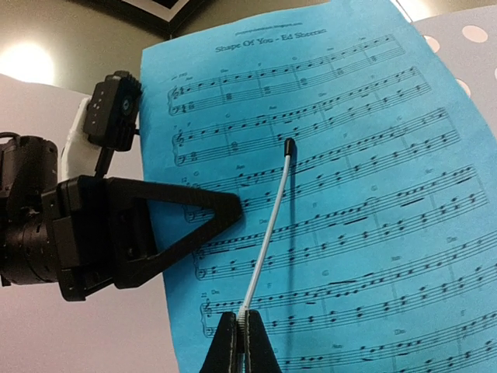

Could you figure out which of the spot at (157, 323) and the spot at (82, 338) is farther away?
spot at (157, 323)
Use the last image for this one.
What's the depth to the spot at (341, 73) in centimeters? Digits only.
14.7
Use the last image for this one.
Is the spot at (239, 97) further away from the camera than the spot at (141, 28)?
no
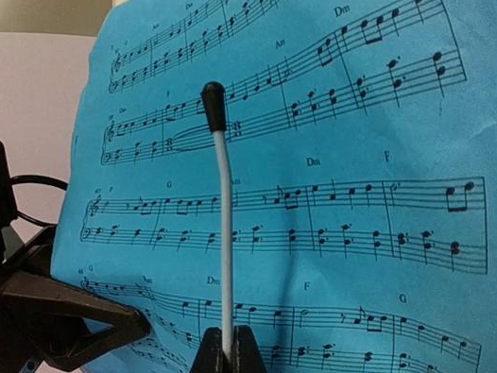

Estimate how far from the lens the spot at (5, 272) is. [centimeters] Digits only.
14.0
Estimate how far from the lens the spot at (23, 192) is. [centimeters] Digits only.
55.3
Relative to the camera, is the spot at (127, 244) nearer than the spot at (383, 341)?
no
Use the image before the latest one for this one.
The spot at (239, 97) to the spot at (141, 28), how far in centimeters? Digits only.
141.8
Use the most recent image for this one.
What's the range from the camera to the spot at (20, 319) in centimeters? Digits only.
12.8
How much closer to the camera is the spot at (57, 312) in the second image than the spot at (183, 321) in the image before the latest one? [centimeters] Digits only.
2.2
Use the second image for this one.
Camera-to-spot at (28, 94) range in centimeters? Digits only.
55.7
